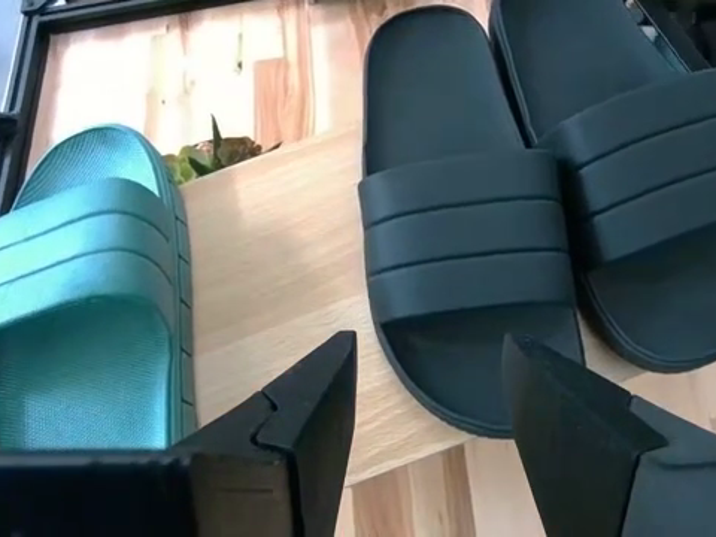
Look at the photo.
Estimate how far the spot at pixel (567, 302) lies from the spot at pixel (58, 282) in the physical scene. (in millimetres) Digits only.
221
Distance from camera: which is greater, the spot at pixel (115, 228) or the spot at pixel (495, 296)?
spot at pixel (115, 228)
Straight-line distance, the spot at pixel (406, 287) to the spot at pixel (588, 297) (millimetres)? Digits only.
86
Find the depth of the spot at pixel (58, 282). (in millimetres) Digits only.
221
